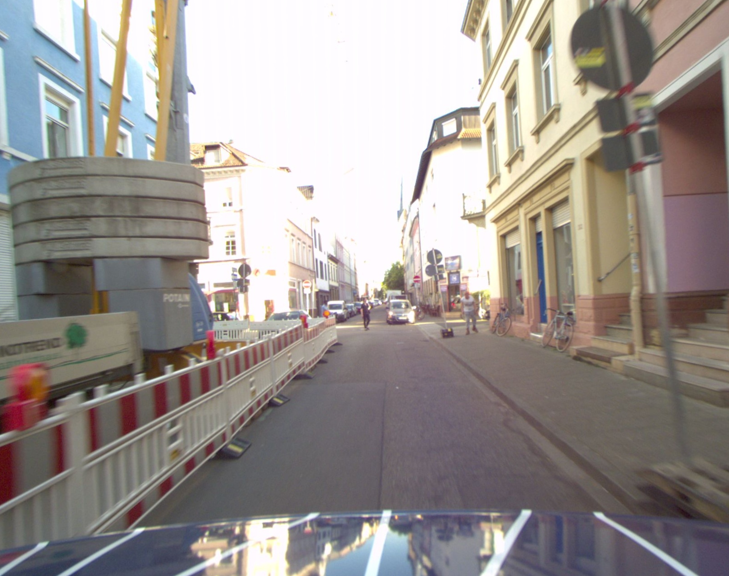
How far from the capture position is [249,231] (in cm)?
3023

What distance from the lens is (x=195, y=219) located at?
21.7 feet

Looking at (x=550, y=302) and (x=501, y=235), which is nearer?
(x=550, y=302)

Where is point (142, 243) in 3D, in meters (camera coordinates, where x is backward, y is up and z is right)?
(-6.19, 0.63, -3.18)

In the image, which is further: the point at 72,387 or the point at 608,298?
the point at 608,298

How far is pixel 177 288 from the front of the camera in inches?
265

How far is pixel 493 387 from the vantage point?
7104 millimetres

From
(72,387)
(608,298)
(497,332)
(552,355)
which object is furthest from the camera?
(497,332)

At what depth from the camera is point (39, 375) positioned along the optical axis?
3.28 m

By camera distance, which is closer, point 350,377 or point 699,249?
point 699,249

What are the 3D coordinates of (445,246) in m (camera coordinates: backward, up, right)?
(-30.82, 3.07, 6.16)

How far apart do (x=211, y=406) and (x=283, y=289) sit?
91.4 ft

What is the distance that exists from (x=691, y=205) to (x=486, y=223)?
410 inches

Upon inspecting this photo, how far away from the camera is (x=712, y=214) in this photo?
18.7ft

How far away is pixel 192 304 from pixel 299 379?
2.58 metres

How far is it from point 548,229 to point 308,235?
34.1 metres

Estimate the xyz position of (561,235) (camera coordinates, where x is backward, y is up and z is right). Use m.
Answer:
(-9.99, 1.27, 4.91)

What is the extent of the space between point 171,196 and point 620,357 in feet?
24.8

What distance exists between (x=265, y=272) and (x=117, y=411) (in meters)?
27.9

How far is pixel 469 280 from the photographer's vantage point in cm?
2918

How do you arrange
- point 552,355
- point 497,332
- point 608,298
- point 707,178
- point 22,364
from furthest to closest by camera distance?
point 497,332, point 552,355, point 608,298, point 707,178, point 22,364

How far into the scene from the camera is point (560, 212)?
954cm

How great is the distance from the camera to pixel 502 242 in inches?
560
